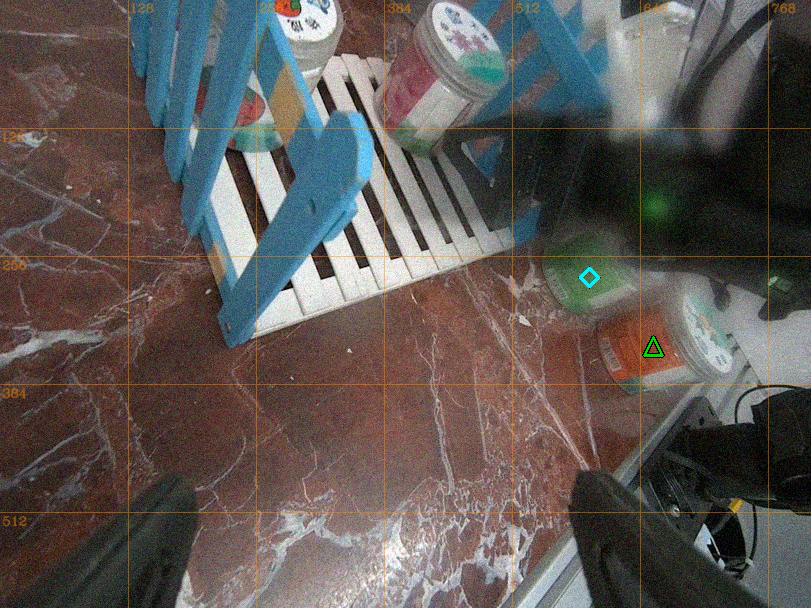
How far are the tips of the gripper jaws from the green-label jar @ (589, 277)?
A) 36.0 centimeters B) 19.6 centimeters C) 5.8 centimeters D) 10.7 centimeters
A
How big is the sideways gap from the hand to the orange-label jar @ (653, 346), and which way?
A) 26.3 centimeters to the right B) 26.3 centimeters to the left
A
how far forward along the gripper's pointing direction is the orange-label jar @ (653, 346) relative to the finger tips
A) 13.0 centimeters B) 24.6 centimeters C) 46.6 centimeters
B
